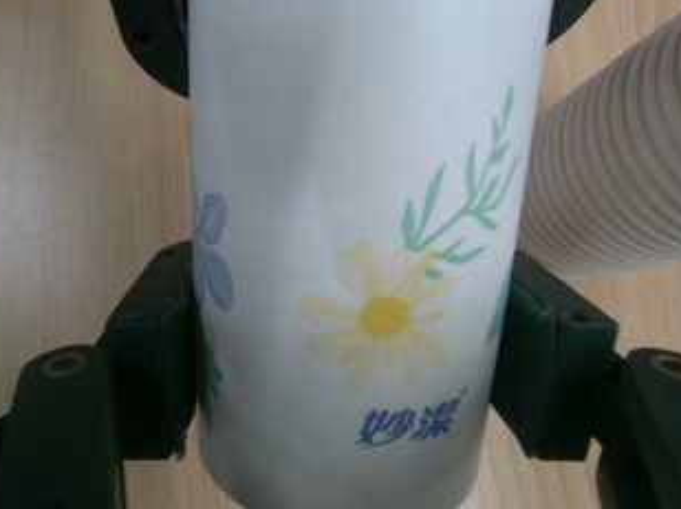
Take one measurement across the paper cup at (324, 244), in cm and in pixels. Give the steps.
Real span ≈ 4.3 cm
Edges: (195, 244), (514, 244)
Span in the image = 514 − 195 = 319 px
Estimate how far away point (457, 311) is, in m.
0.061
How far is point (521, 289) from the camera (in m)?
0.074
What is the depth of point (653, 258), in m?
0.160
